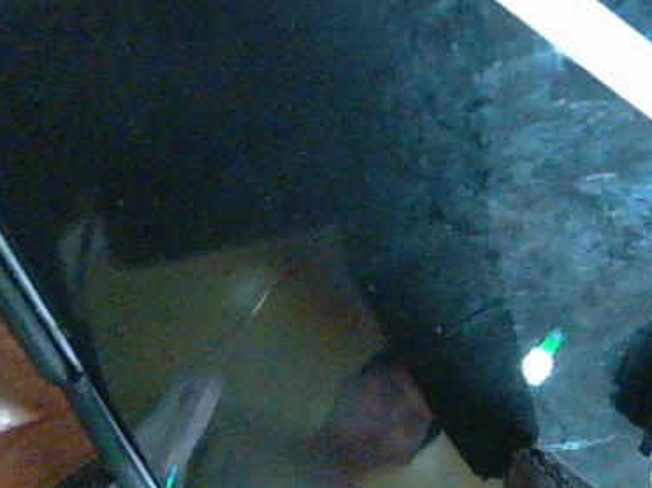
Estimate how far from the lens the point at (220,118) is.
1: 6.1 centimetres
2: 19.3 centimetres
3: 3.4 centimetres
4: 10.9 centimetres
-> 1
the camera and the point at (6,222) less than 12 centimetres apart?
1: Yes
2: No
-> 1
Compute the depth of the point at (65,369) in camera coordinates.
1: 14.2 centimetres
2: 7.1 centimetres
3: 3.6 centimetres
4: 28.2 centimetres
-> 2
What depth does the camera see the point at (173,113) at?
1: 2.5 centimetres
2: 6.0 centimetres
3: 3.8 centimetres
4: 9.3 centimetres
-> 2
